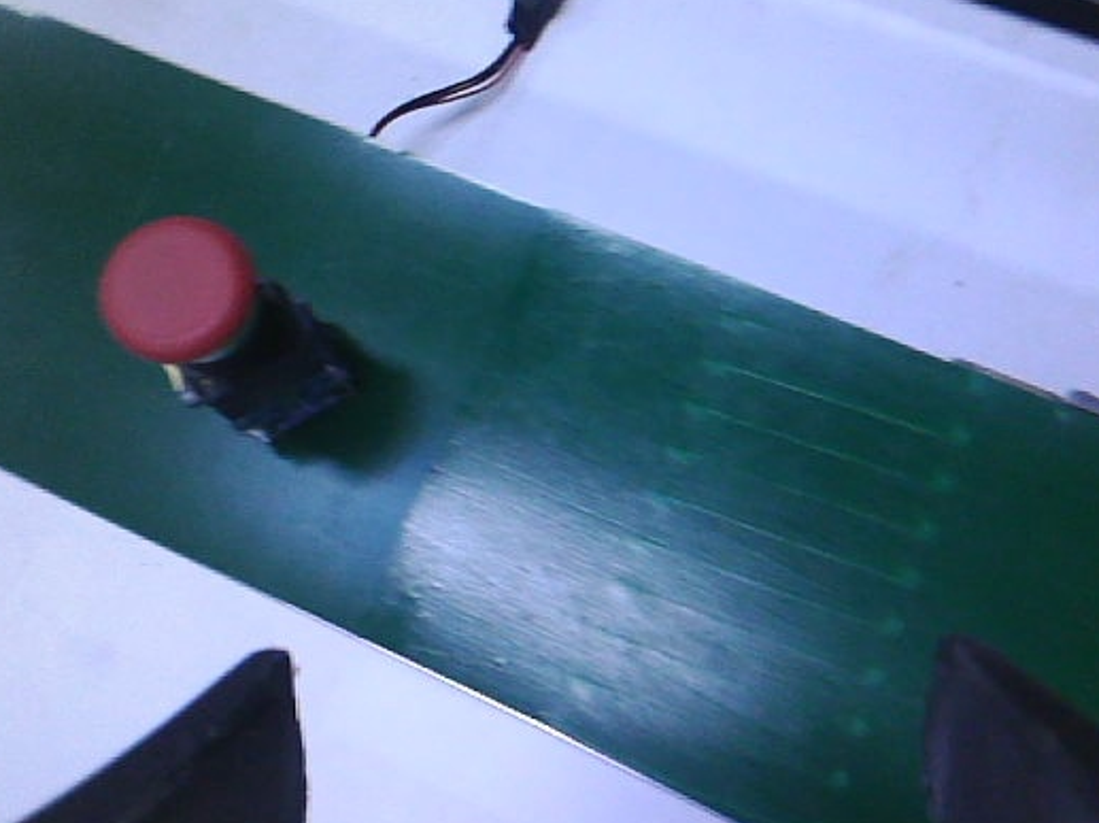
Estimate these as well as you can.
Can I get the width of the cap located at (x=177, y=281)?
3.7 cm.

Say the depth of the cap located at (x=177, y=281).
26.4 cm.

